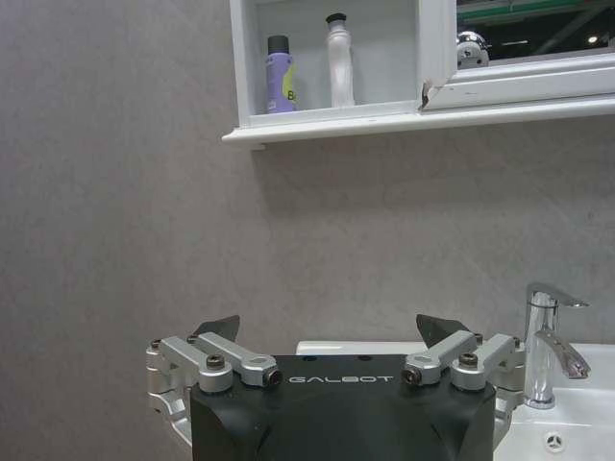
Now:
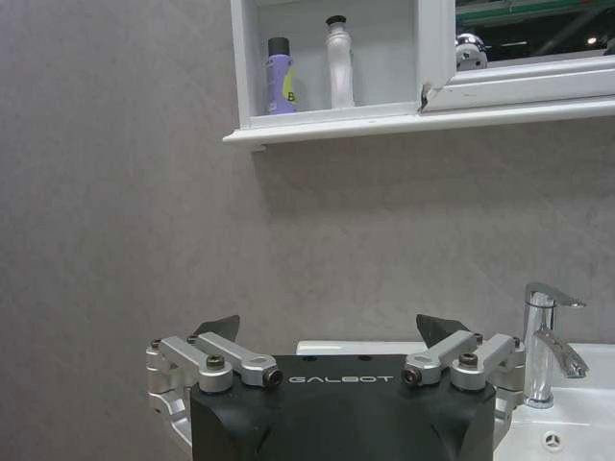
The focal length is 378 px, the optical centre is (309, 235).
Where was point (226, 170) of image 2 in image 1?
[225, 169]
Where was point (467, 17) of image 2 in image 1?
[467, 16]
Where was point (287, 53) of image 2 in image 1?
[287, 51]
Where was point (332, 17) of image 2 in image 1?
[333, 15]
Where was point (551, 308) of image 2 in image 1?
[552, 308]
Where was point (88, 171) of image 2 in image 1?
[88, 170]
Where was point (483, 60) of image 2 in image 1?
[485, 59]
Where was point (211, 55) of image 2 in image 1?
[211, 54]
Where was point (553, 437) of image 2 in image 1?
[554, 438]
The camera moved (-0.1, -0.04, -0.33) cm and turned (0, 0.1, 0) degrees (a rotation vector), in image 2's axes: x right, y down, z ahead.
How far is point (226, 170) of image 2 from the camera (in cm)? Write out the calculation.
Match in image 1: (225, 169)
Lens distortion: small
With the camera's turn undone = (225, 169) rotated by (0, -0.1, 0) degrees = (224, 169)
Parallax in x = 224 - 226 = -2 px, too small to triangulate
Depth by eye: about 71.1 cm
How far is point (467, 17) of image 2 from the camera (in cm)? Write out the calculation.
Match in image 1: (467, 16)
Lens distortion: small
With the camera's turn undone = (467, 16) rotated by (0, -0.1, 0) degrees = (466, 16)
Parallax in x = 466 - 467 = -1 px, too small to triangulate
Depth by eye: about 53.8 cm
